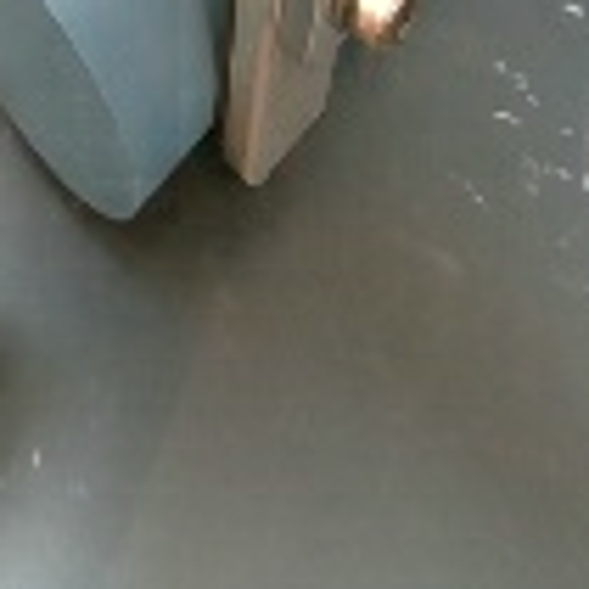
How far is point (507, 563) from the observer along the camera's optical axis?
13.4 cm

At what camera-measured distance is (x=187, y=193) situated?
146 millimetres

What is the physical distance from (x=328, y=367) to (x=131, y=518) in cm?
3.5

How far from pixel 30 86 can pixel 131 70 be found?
0.021 m

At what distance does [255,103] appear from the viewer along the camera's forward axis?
121 mm

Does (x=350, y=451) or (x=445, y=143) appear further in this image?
(x=445, y=143)

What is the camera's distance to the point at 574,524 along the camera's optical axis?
0.139 m

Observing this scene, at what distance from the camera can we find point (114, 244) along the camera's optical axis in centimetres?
13.9

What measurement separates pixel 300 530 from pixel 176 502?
0.018 metres

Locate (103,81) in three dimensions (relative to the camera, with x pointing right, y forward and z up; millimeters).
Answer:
(-25, 112, 21)

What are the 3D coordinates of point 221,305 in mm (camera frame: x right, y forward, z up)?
(-12, 140, -1)

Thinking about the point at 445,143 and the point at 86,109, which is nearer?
the point at 86,109

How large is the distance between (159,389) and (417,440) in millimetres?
39

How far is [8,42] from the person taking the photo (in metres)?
0.121

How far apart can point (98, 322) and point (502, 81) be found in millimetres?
83

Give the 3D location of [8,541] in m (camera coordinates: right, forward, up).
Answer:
(-0.039, 0.119, -0.026)

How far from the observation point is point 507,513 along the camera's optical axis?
0.137m

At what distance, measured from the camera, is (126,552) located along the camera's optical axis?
0.122 metres

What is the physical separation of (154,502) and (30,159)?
4.8cm

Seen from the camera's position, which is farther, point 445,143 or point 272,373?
point 445,143

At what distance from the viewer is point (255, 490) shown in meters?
0.130
